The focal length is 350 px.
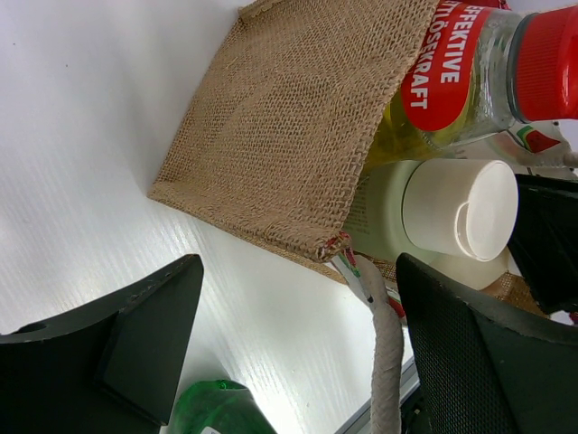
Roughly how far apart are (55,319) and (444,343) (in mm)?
100

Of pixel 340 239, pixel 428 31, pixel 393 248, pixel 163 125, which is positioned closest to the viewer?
pixel 340 239

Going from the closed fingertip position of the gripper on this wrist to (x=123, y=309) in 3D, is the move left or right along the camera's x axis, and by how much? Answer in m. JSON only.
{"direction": "left", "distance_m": 0.044}

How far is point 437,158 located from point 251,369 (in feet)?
0.69

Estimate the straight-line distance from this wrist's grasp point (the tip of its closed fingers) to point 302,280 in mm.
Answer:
151

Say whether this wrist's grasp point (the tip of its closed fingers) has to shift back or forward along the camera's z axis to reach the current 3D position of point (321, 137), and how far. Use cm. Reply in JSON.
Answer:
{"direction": "back", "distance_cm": 2.9}

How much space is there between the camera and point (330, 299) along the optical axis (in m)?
0.32

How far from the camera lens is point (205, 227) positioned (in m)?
0.24

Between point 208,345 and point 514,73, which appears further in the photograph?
point 208,345

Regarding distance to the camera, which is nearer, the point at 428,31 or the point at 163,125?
the point at 428,31

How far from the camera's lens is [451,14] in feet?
0.37

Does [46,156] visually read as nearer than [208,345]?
Yes

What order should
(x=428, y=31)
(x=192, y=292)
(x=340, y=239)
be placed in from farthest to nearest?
(x=192, y=292), (x=428, y=31), (x=340, y=239)

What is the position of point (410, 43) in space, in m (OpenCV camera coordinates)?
(0.038, -0.056, 0.113)

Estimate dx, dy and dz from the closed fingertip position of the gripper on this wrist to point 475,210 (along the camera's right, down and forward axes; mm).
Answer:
(77, -22, 2)

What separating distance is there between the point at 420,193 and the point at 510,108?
63mm

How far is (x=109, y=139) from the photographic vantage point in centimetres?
19.2

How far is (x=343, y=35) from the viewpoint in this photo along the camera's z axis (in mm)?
140

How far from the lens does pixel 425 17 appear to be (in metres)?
0.11

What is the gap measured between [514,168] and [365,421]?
11.92 inches

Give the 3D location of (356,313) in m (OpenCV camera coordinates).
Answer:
(0.062, 0.095, 0.348)

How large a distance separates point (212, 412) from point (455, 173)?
0.22 meters

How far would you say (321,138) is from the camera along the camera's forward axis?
12.0 cm

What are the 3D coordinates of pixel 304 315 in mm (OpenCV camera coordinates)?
(10, 84, 305)

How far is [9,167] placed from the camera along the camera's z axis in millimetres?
168

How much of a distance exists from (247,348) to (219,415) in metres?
0.05

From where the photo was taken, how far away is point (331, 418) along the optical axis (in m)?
0.35
